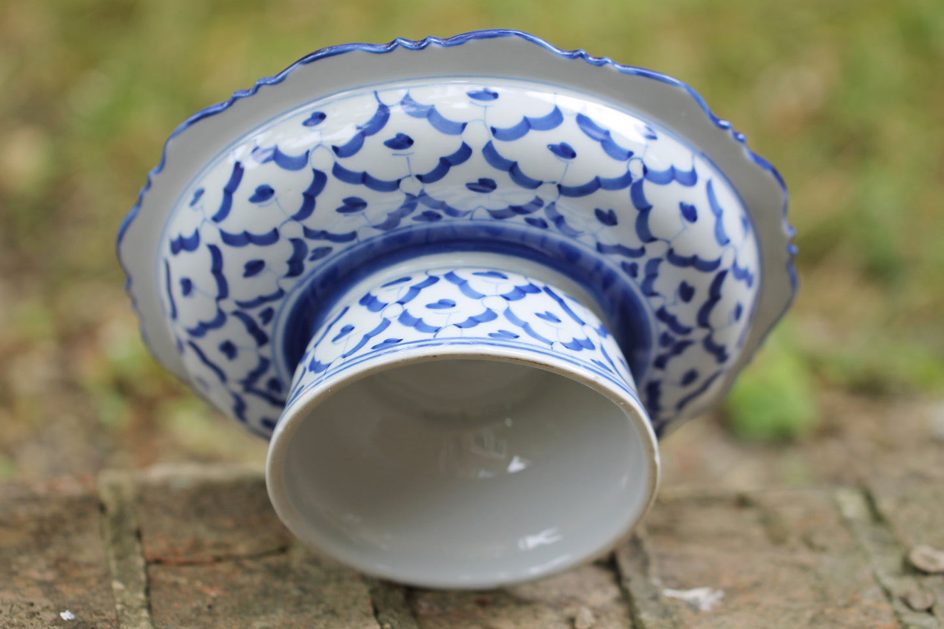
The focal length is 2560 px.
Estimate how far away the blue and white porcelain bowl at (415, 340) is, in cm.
77.7
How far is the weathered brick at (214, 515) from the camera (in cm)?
85.6
